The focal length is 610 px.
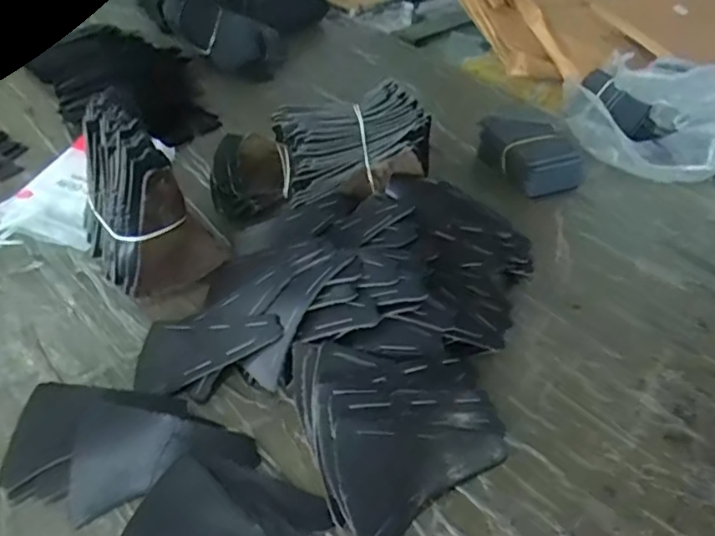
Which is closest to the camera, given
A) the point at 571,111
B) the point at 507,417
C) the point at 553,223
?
the point at 507,417

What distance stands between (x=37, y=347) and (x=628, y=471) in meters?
0.47

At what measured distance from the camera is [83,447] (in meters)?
0.42

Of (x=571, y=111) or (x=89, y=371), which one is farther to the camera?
(x=571, y=111)

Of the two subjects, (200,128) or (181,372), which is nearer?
(181,372)

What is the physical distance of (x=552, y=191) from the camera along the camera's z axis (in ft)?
2.16

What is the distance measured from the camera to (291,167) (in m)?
0.61

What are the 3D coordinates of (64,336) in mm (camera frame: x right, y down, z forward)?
(-245, 58, 506)

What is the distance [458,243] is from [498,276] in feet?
0.15

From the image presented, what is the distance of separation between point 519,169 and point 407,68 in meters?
0.28

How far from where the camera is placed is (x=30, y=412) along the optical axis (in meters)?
0.45

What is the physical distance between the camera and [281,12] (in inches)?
36.11

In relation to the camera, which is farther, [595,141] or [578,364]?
[595,141]

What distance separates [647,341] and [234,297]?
14.02 inches

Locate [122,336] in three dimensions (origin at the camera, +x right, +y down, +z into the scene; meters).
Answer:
(-0.198, 0.058, 0.509)

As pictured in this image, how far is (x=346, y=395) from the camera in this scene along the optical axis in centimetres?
42.5

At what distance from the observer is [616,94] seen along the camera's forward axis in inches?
28.42

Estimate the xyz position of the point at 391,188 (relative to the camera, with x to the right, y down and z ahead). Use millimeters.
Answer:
(32, -76, 578)

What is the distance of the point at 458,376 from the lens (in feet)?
1.51

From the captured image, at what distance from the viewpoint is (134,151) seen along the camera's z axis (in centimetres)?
45.8

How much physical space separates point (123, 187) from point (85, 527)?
247mm

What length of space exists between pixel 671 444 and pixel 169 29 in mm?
828

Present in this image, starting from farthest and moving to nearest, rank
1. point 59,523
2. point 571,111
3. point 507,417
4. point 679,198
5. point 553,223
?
1. point 571,111
2. point 679,198
3. point 553,223
4. point 507,417
5. point 59,523
